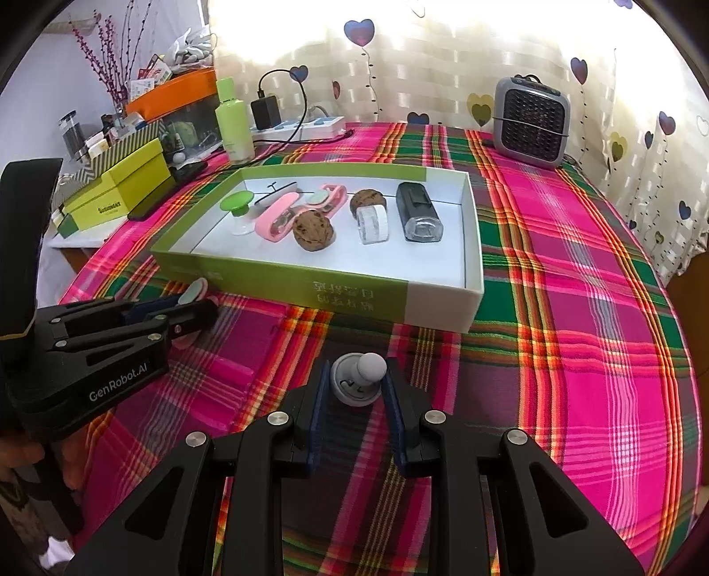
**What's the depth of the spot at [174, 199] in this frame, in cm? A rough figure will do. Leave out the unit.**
33

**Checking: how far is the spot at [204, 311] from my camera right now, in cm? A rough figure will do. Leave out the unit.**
15

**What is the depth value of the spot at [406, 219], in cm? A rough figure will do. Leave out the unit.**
19

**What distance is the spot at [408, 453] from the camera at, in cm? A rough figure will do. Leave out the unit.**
7

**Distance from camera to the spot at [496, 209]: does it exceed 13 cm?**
Yep.

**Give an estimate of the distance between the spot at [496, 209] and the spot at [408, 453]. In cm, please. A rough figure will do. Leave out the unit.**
24

